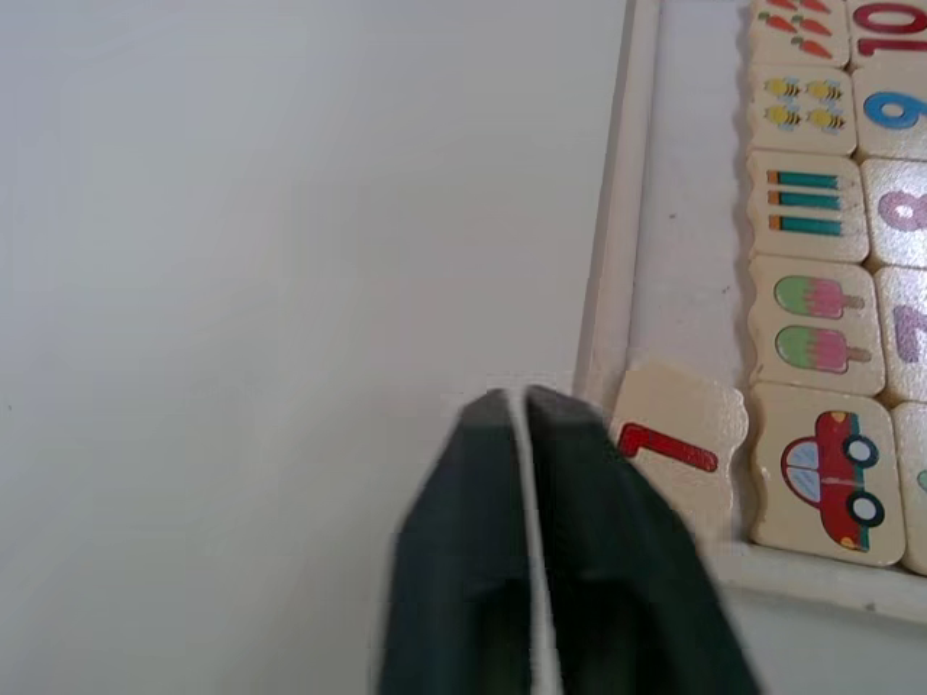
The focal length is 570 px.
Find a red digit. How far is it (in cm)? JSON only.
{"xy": [635, 437], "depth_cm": 12.3}
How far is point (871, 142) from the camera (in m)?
0.15
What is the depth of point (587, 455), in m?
0.07
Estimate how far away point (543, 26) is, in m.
0.19
